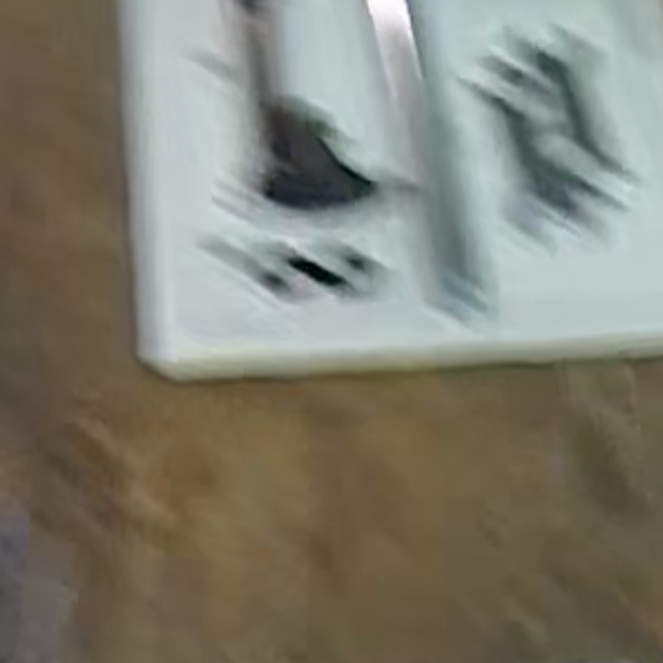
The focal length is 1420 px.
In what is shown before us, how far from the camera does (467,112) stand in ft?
1.81

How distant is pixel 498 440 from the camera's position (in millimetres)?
463

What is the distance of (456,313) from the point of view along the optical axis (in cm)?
49.4

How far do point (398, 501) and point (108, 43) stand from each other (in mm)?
208

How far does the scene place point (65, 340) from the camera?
48.1 cm

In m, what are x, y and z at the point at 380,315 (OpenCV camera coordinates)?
(0.017, -0.005, 0.489)

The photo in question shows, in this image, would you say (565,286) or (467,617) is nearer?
(467,617)

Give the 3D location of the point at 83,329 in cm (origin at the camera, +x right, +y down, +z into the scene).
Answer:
(-8.3, -0.1, 48.0)

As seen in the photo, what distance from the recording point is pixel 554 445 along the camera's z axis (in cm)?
46.5

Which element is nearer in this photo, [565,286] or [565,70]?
[565,286]

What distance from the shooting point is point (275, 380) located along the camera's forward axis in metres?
0.47

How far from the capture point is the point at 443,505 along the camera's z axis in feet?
1.48

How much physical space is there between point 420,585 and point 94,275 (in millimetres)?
153

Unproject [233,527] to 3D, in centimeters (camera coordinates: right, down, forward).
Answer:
(-3.1, 6.2, 44.9)

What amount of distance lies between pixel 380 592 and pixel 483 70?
0.730 ft

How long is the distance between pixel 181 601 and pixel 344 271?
12.8cm

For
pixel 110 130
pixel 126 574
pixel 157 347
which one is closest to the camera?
pixel 126 574

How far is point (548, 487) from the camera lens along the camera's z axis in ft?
1.49

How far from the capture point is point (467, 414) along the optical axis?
470 millimetres

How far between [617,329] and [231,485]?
146 mm

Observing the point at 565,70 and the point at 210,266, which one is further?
the point at 565,70

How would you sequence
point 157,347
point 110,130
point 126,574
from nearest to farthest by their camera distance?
point 126,574 < point 157,347 < point 110,130

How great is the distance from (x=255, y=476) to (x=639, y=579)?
12.6cm
